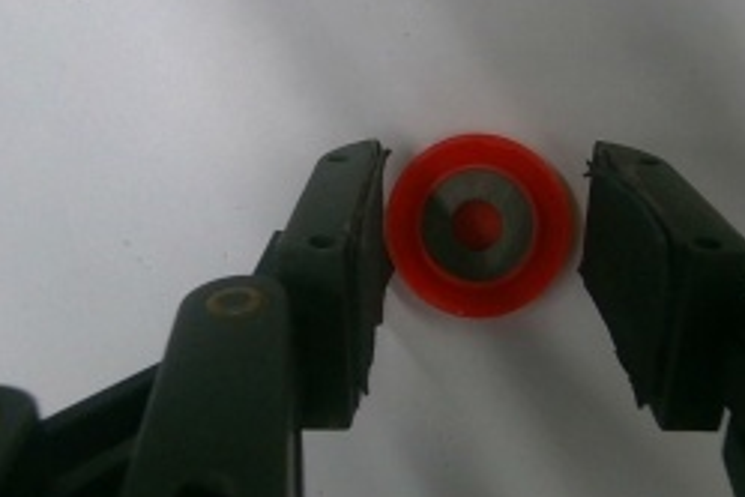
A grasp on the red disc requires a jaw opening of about 2.9cm.
